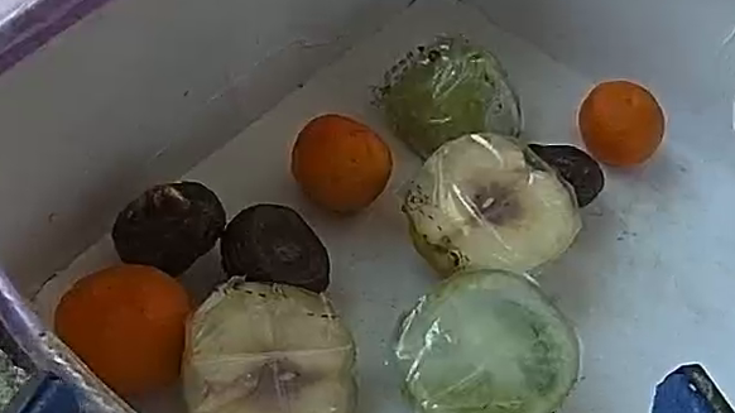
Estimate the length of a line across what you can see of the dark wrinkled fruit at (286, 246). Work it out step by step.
Physical span: about 3.7 cm
Edge pixels: (224, 235), (327, 254)
Span in the image = sqrt((327 - 224)^2 + (254 - 235)^2) = 105 px
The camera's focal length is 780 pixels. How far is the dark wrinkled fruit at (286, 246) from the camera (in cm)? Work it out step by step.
Depth = focal length * physical span / span in the image = 780 * 3.7 / 105 = 27.5 cm
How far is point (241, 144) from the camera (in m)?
0.321
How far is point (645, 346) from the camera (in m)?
0.297
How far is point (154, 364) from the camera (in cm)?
22.1
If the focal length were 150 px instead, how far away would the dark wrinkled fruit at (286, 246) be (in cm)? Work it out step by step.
Depth = focal length * physical span / span in the image = 150 * 3.7 / 105 = 5.3 cm
